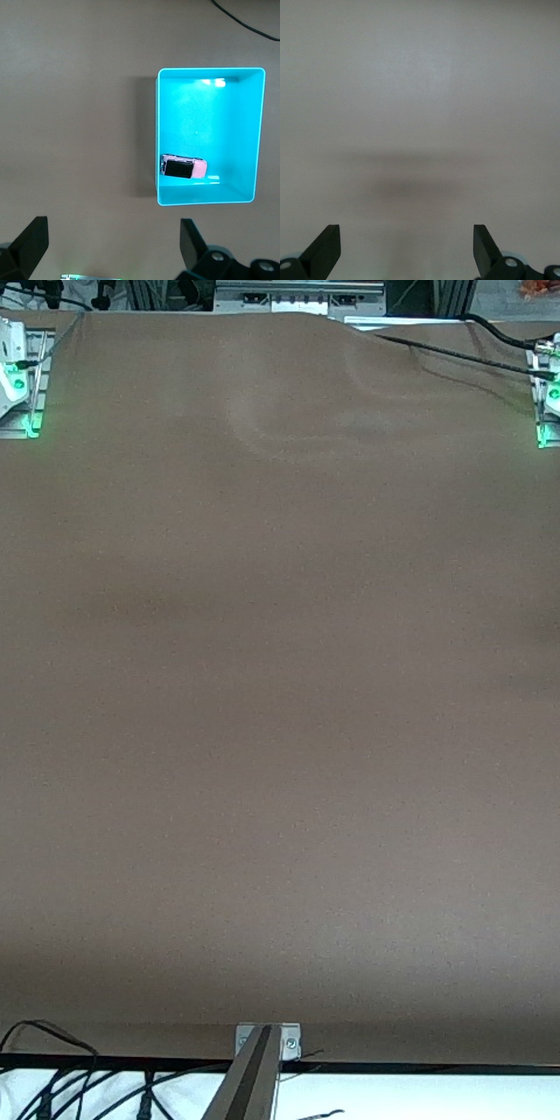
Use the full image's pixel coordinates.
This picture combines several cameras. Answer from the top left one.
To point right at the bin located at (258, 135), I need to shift 293 millimeters right and 34 millimeters up.
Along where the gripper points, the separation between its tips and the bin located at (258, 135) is 332 millimeters.
